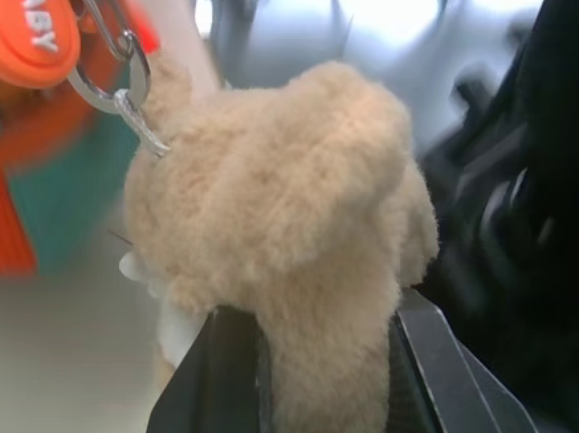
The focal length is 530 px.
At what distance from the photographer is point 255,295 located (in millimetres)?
72

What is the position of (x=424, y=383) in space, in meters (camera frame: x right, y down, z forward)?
(0.016, 0.020, 0.064)

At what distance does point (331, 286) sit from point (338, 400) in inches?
0.61

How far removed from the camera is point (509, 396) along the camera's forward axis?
6.5 centimetres

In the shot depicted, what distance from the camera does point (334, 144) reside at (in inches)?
2.65

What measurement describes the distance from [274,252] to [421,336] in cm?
2.3

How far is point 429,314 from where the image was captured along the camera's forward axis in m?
0.075

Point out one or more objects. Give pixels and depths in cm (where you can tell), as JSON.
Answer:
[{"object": "plush", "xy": [292, 244], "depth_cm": 6.8}, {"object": "metal clip", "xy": [121, 94]}]

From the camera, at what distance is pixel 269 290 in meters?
0.071

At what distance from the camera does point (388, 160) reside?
0.068m

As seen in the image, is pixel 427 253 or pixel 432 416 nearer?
pixel 432 416

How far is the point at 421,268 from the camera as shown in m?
0.089

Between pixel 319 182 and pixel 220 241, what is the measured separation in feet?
0.056

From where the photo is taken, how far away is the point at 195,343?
0.068 metres

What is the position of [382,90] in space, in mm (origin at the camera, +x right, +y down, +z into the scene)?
(13, -18, 76)

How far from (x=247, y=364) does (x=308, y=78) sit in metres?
0.040
